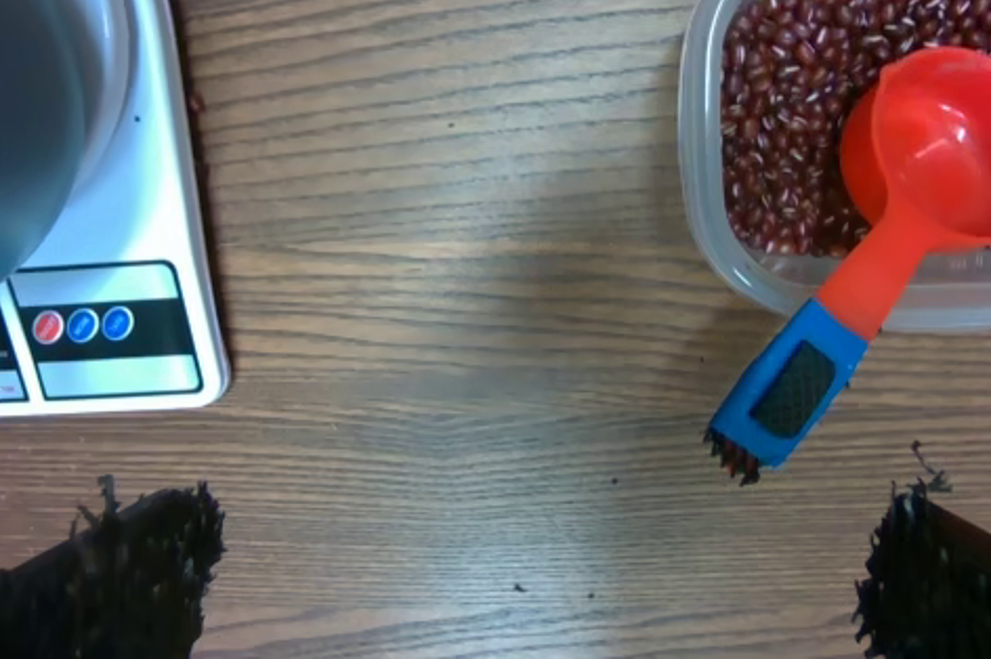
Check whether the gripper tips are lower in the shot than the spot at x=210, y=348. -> yes
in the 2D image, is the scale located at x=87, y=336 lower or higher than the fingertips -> higher
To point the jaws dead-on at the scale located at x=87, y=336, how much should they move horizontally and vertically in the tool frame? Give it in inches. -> left by 7.2 in, down by 2.3 in
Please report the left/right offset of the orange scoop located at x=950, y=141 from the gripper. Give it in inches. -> right by 5.1 in
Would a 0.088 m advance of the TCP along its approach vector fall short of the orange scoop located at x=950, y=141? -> yes
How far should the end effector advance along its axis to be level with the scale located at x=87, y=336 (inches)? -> 6.2 in
